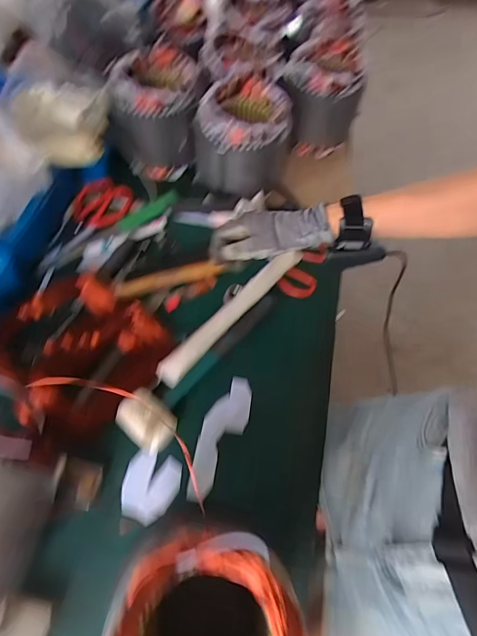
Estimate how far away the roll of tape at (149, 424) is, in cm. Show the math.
Edges: (124, 399), (169, 444)
True size across the view ≈ 8.2 cm
Apparent size = sqrt((169 - 124)^2 + (444 - 399)^2) = 64 px
Focal length ≈ 380 px
Distance from the camera = focal length * true size / apparent size = 380 * 8.2 / 64 = 48.7 cm
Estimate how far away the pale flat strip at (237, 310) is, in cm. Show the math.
Edges: (160, 381), (291, 251)
True size across the view ≈ 28.5 cm
Apparent size = sqrt((291 - 160)^2 + (381 - 251)^2) = 185 px
Distance from the camera = focal length * true size / apparent size = 380 * 28.5 / 185 = 58.5 cm
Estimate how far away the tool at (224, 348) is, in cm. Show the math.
Edges: (165, 403), (275, 294)
True size across the view ≈ 23.4 cm
Apparent size = sqrt((275 - 165)^2 + (403 - 294)^2) = 155 px
Distance from the camera = focal length * true size / apparent size = 380 * 23.4 / 155 = 57.4 cm
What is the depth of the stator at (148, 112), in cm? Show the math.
Edges: (155, 43), (155, 167)
True size across the view ≈ 22.1 cm
Apparent size = 167 - 43 = 124 px
Distance from the camera = focal length * true size / apparent size = 380 * 22.1 / 124 = 67.7 cm
